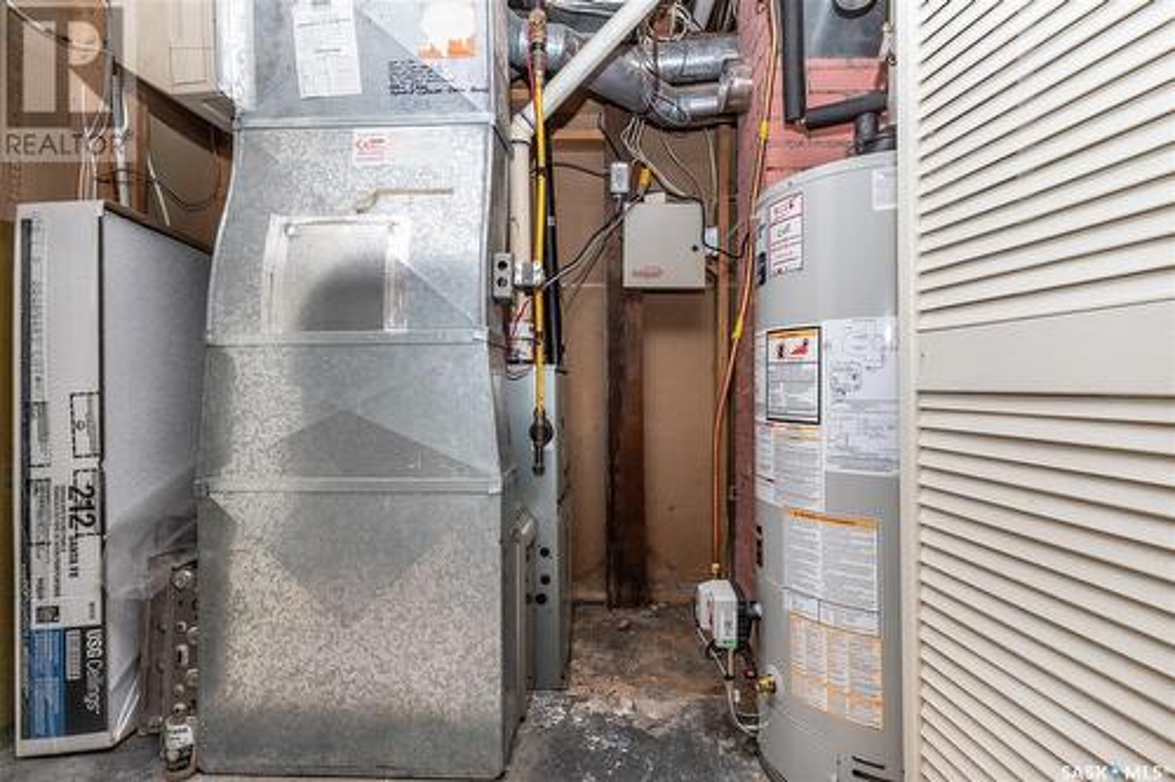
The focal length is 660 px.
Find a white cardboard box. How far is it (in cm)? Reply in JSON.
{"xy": [95, 456], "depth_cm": 146.6}
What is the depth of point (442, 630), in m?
1.346
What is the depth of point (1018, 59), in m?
0.870
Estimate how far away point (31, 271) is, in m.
1.460
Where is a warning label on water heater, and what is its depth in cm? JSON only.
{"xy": [835, 614], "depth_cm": 123.0}
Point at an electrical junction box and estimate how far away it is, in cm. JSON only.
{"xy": [663, 245], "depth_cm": 204.3}
